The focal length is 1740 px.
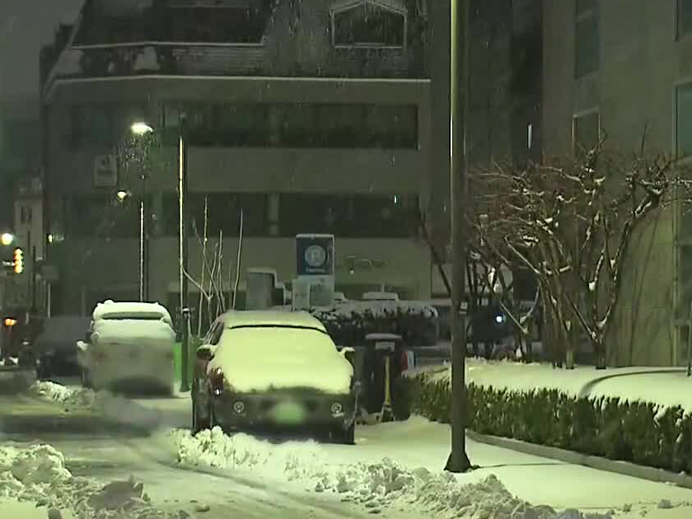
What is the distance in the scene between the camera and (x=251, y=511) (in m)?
16.2

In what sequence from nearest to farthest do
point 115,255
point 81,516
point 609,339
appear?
point 81,516
point 609,339
point 115,255

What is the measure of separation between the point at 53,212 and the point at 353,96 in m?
10.2

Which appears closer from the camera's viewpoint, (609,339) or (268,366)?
(268,366)

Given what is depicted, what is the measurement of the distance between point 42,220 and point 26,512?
4276cm

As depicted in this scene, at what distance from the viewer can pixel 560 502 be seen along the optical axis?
1611 cm

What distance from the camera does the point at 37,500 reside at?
16128mm

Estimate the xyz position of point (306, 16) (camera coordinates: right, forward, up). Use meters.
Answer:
(-1.28, 57.00, 7.91)

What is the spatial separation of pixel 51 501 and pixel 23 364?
38.5m

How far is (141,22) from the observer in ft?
195

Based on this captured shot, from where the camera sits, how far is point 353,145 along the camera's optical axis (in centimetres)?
5638

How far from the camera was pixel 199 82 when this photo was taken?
56315 mm

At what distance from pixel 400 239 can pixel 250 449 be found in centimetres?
3448

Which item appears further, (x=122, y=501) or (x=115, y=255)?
(x=115, y=255)

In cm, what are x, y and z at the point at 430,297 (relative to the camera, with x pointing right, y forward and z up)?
(245, 5049, -111)

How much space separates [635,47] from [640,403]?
33.2 ft

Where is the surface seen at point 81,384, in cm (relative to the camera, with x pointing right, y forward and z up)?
(-563, 3772, -267)

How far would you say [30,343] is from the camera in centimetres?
5137

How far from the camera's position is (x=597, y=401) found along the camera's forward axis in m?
20.4

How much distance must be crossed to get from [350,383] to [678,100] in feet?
22.7

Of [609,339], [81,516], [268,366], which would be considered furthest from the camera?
[609,339]

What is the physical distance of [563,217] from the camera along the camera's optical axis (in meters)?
27.0

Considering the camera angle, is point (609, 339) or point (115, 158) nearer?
point (609, 339)
